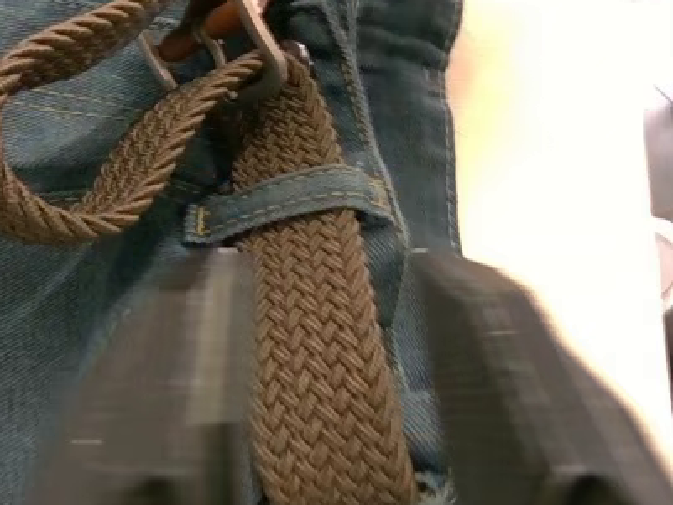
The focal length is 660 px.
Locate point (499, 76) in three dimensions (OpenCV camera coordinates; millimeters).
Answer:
(67, -74, 279)

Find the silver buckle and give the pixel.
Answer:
(210, 2)

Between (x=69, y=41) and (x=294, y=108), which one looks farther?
(x=294, y=108)

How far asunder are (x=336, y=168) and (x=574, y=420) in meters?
0.10

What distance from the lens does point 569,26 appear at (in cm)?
30.6

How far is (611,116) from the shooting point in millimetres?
290

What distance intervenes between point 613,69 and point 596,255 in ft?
0.33

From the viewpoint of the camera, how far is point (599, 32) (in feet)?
1.02

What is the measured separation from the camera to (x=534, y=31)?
298 mm

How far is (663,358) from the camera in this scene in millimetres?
250

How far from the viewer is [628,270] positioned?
258 mm

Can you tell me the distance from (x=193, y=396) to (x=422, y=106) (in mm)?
184

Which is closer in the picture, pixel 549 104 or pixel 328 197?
pixel 328 197

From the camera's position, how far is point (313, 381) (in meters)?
0.14

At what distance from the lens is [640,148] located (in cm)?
28.7

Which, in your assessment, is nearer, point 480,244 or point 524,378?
point 524,378

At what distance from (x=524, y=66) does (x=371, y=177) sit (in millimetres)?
153

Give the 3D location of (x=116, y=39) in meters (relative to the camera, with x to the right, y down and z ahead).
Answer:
(-0.044, -0.042, 0.128)
